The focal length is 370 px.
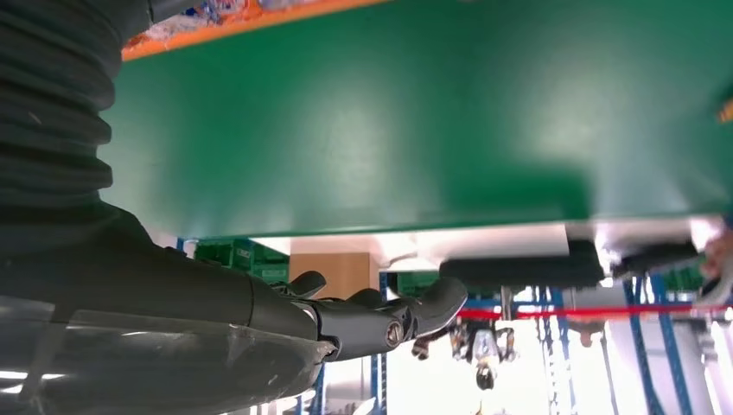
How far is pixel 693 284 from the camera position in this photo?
2.095 metres
